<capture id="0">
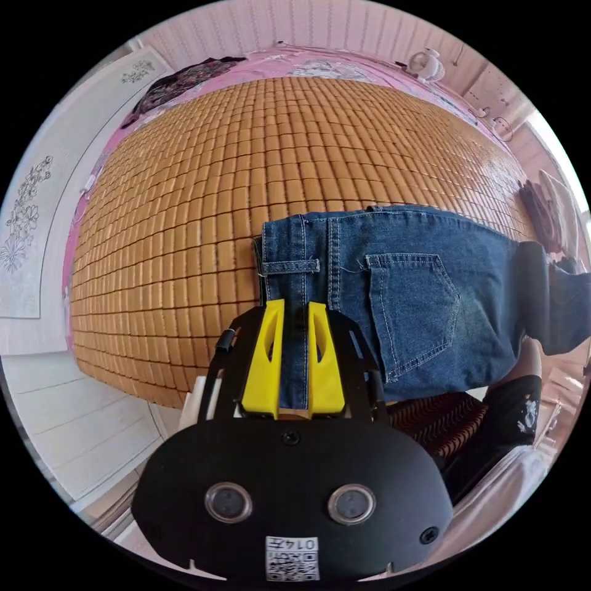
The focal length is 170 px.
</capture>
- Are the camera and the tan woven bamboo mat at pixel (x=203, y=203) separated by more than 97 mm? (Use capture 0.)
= yes
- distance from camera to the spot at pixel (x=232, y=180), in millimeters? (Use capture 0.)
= 229
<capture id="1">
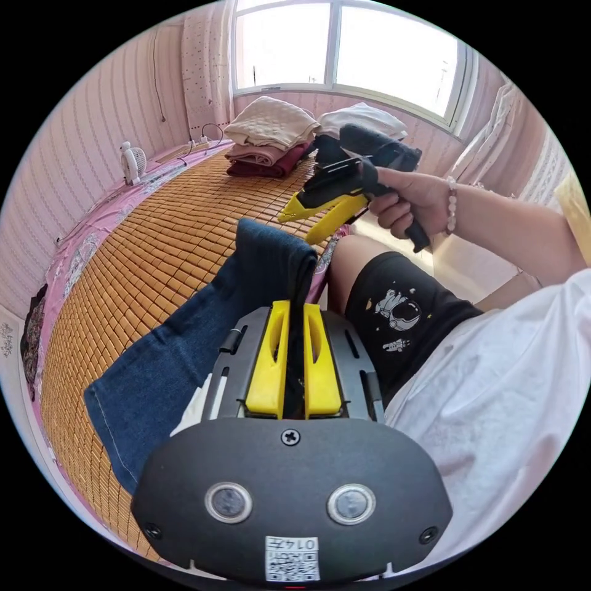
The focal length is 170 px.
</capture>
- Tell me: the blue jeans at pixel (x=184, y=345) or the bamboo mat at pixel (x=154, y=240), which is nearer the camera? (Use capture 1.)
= blue jeans
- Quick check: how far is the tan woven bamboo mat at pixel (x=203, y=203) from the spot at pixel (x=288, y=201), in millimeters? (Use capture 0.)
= 138
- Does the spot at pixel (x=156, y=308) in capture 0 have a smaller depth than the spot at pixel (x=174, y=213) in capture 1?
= yes
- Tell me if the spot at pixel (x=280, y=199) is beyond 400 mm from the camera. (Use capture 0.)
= no
